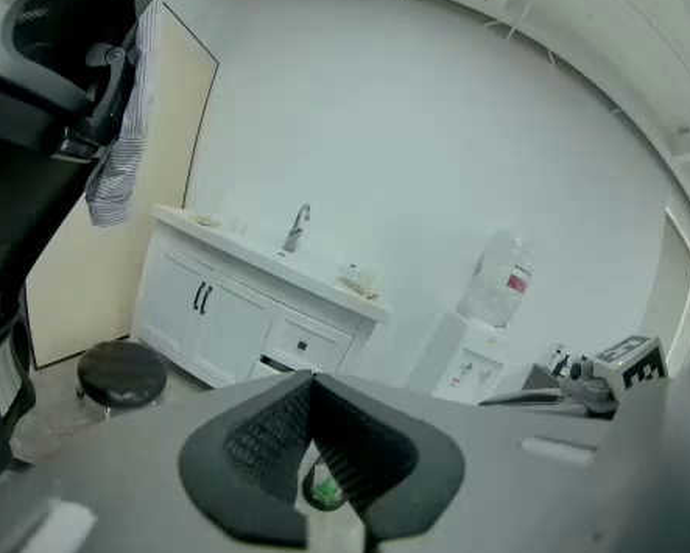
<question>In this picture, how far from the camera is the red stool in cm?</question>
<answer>Red stool not found</answer>
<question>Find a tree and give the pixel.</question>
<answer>Tree not found</answer>
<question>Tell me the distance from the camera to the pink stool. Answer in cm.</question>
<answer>Can't see any pink stool</answer>
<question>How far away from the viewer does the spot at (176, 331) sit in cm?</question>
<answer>Roughly 84.0 cm</answer>
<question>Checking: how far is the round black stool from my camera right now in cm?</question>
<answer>Roughly 57.7 cm</answer>
